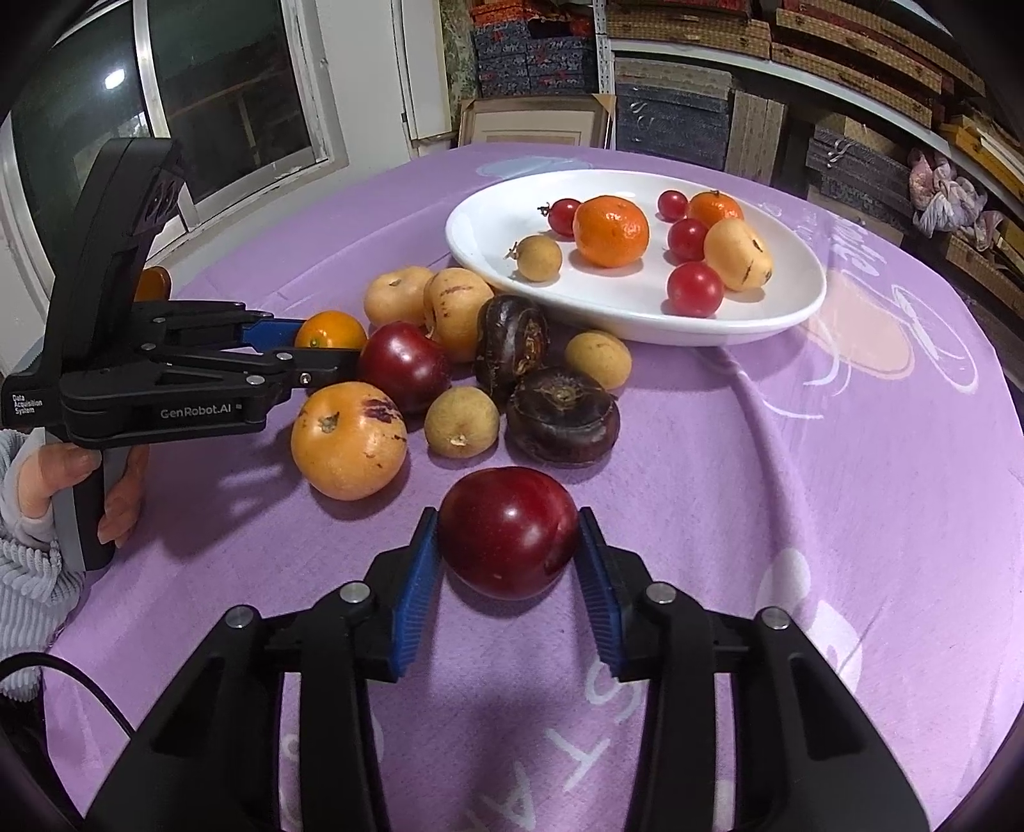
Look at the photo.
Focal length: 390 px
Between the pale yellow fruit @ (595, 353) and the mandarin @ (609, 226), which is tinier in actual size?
pale yellow fruit
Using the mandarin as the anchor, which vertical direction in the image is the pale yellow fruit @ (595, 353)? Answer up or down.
down
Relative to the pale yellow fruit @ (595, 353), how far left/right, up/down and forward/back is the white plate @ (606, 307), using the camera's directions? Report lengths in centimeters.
0.4 to the right / 1.9 up / 0.5 back
